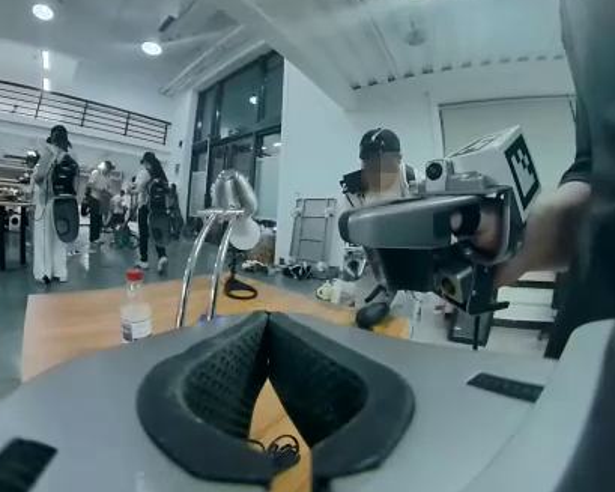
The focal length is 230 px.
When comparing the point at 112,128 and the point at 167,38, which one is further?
the point at 112,128

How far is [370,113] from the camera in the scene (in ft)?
9.05

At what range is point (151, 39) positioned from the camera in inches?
123.05

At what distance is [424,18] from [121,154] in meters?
6.82

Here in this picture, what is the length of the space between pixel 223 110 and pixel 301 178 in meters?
3.38

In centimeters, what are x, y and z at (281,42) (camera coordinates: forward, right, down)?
(149.1, -15.5, -175.5)

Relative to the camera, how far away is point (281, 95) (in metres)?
3.92

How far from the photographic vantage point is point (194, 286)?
3.214 ft

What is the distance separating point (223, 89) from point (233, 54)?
1.09 meters

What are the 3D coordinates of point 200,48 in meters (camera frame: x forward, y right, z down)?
(3.837, -2.474, -4.795)

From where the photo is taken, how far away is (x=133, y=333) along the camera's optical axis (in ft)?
1.22

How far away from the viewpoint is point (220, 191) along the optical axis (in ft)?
0.90

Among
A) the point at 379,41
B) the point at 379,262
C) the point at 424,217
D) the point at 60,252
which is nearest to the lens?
the point at 424,217

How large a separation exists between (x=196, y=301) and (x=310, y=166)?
9.536 feet

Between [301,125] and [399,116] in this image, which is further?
[301,125]

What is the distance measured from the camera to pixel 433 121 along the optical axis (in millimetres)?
2421

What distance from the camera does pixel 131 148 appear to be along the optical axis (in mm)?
4605

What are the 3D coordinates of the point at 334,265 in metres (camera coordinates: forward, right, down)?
(3.234, 0.377, 0.274)

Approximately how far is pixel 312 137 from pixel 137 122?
16.901 feet

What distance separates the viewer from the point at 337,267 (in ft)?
10.57

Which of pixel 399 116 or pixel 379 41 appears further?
pixel 399 116

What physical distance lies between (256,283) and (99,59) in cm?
716.9

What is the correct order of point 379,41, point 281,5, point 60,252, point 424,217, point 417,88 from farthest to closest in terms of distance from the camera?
point 417,88
point 379,41
point 60,252
point 281,5
point 424,217
